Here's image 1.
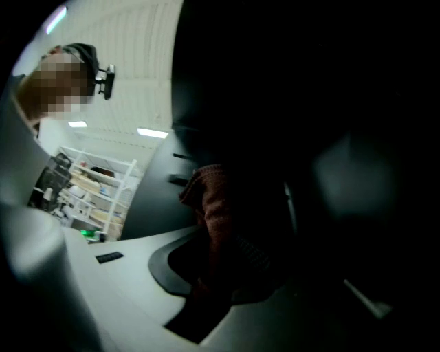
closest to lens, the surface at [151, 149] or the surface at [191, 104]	the surface at [191, 104]
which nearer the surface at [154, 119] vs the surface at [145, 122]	the surface at [154, 119]
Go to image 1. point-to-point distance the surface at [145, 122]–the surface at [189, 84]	2.79 m
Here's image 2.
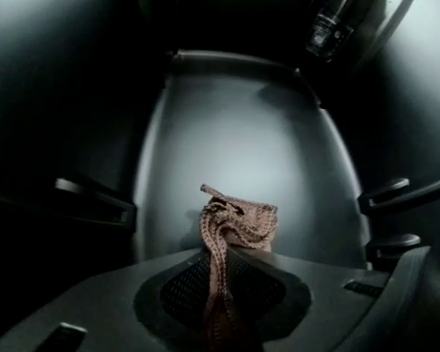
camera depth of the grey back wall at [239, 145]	0.17 m
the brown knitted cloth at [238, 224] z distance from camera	0.11 m
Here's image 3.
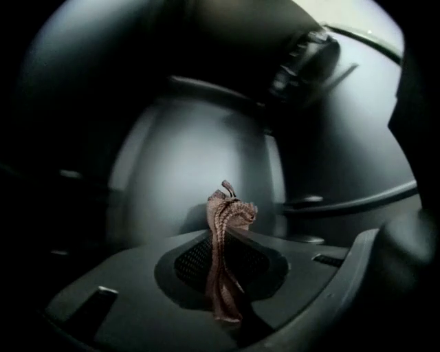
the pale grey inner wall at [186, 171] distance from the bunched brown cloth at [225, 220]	0.10 m
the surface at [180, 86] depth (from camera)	0.21 m
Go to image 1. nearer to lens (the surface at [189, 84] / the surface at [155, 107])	the surface at [189, 84]
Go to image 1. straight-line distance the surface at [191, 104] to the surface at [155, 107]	2.39 m
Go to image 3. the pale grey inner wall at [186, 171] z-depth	0.16 m
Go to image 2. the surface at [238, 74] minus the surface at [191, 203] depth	0.08 m
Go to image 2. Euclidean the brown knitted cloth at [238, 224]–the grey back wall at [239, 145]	0.10 m
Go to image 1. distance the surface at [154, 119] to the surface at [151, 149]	1.40 m
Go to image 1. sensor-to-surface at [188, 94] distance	0.17 m
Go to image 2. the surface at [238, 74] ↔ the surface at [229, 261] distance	0.28 m
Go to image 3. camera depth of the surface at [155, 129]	0.16 m
